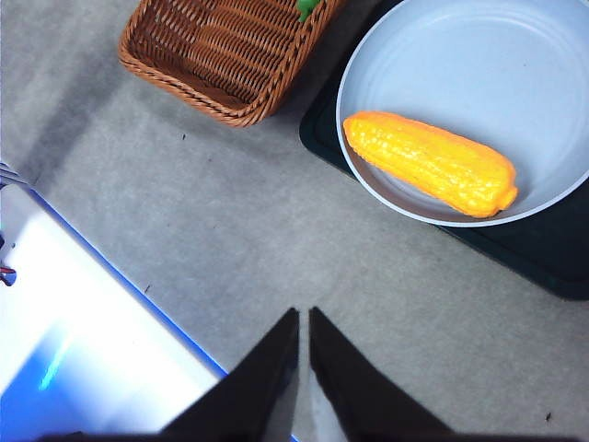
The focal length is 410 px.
what is distance of point (375, 169) to the camera
(in centimeters) A rough figure will do. Say it as you would aloud. Thirty-four centimetres
Compute the depth of the brown wicker basket located at (222, 45) in camera coordinates. (in centimeters) A rough figure will do. Say it as you would aloud. Forty-three centimetres
Tell me how much more distant point (102, 86) is than the flat black tray located at (543, 249). (in centimeters) A rough figure will do. Say it as you would aloud. Twenty-one centimetres
Pick the nearer of the light-blue plate located at (479, 55) and point (28, 75). The light-blue plate located at (479, 55)
Work out whether point (165, 339) or the corn located at (431, 161) is the more distant one. Point (165, 339)
Can you tell me whether point (310, 201) or point (79, 276) is closer to the camera? Point (310, 201)
So is point (249, 306) further from the camera than 20 centimetres, would you say? Yes
